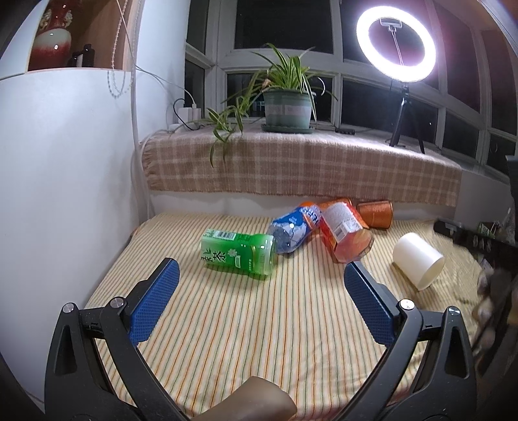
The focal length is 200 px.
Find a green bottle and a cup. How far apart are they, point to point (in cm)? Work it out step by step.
Green bottle: at (252, 253), depth ≈ 29.1 cm
Cup: at (414, 256), depth ≈ 25.9 cm
Difference across the image ≈ 27.9 cm
Depth difference = 29.1 - 25.9 = 3.2 cm
Total distance = sqrt(difference across the image^2 + depth difference^2) = sqrt(27.9^2 + 3.2^2) = 28.1 cm
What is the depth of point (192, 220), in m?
0.47
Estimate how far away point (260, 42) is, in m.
0.90
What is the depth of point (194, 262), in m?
0.34
